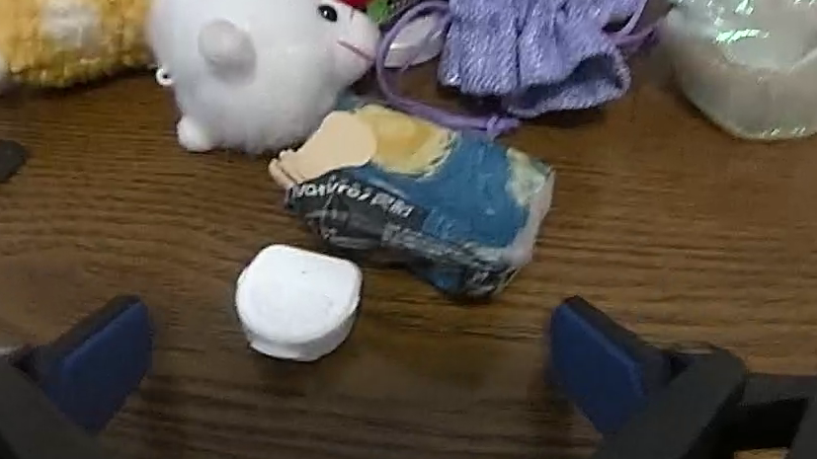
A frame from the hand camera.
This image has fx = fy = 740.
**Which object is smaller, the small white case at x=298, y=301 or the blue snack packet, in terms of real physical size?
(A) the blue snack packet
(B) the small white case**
(B)

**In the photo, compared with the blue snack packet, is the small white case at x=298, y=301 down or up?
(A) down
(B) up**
(A)

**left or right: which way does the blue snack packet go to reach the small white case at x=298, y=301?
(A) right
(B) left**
(B)

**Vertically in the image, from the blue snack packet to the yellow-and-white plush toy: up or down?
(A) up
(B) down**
(A)

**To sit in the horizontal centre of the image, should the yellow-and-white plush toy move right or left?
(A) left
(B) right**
(B)

